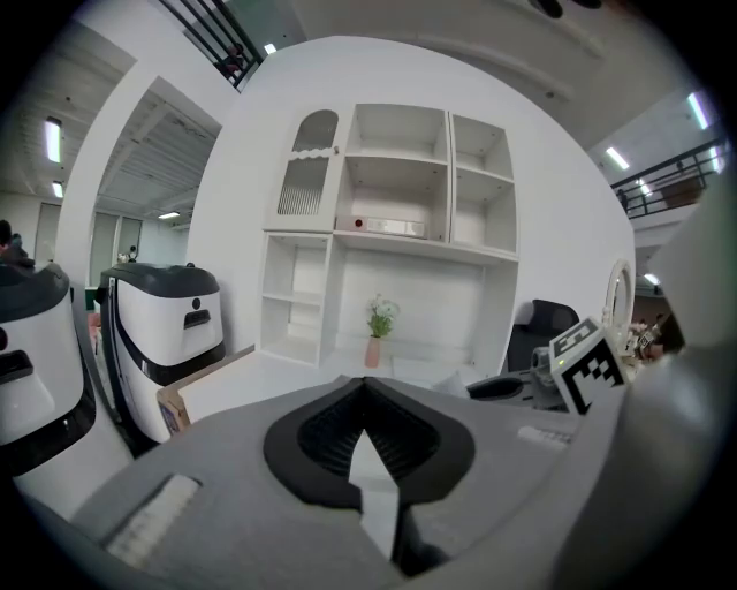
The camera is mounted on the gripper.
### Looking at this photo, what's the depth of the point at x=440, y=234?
0.603 m

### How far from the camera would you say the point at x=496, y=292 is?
0.649 m

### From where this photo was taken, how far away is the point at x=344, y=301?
0.862 m

